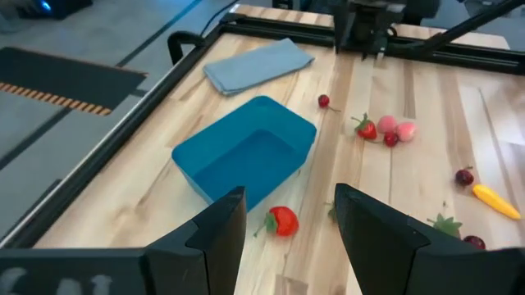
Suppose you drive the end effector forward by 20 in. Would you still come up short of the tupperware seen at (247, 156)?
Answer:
No.
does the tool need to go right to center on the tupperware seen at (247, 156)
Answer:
No.
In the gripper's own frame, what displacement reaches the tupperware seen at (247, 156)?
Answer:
1.6 in left; 4.2 in down; 12.6 in forward.
